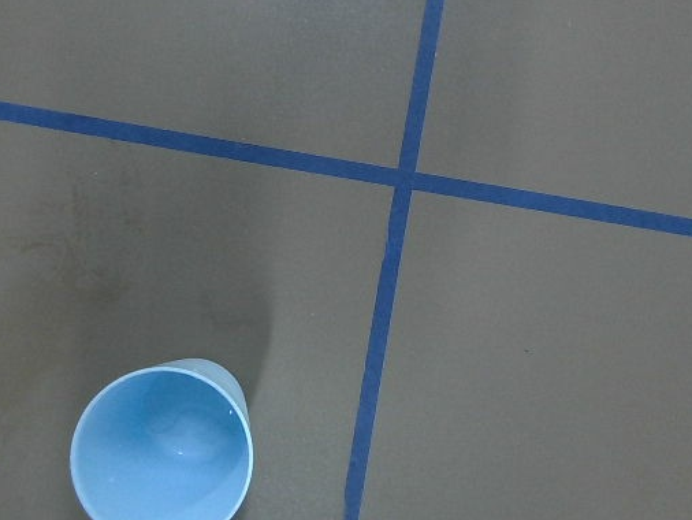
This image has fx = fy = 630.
Estimate depth: the spot at pixel <12, 54>.
Around 13.1 inches.
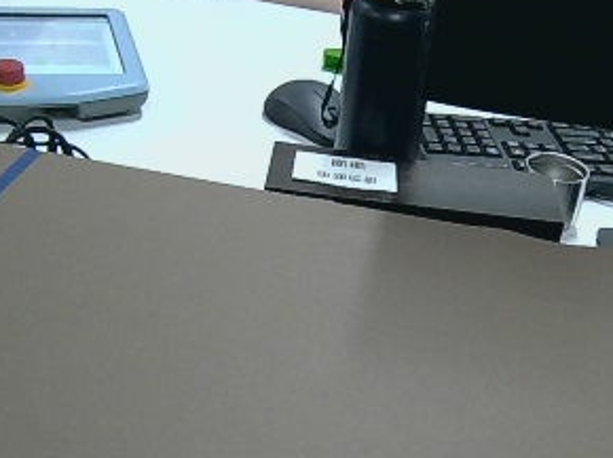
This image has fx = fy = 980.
Estimate depth: the spot at pixel <189, 256>.
Around 22.5 inches.
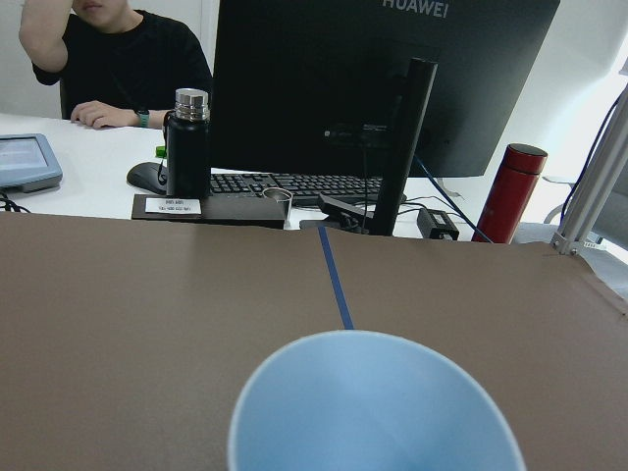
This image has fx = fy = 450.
Estimate depth: the spot at pixel <431, 256>.
Around 23.9 inches.
